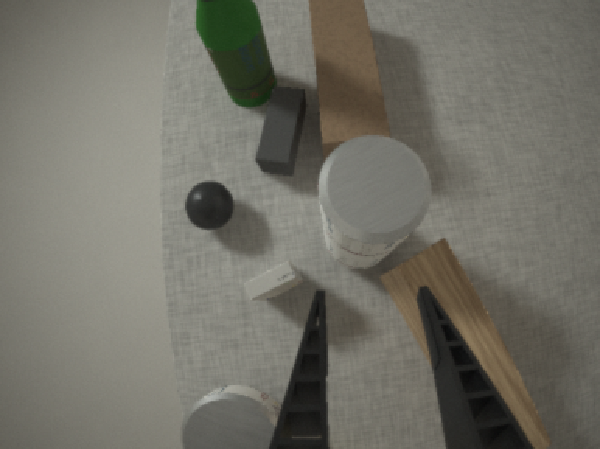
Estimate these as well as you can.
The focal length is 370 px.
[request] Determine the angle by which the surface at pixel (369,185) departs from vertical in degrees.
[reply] 90 deg
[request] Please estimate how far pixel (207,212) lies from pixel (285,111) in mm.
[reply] 102 millimeters
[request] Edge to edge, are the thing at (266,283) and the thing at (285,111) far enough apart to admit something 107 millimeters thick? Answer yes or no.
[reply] No
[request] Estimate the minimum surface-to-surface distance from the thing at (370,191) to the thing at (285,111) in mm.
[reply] 48 millimeters
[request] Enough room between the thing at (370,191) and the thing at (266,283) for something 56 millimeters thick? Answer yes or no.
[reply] No
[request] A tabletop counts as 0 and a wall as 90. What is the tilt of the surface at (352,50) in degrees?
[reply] 0 deg
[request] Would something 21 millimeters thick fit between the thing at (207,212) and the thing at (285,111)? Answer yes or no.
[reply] Yes
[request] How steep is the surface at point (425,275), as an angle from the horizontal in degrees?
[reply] 0 deg
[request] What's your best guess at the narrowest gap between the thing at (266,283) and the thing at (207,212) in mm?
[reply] 54 millimeters
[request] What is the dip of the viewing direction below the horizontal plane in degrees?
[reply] 77 deg
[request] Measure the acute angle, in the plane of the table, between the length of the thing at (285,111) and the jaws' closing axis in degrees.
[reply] 80 deg
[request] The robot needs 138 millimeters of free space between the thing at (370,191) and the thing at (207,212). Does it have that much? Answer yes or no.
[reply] No
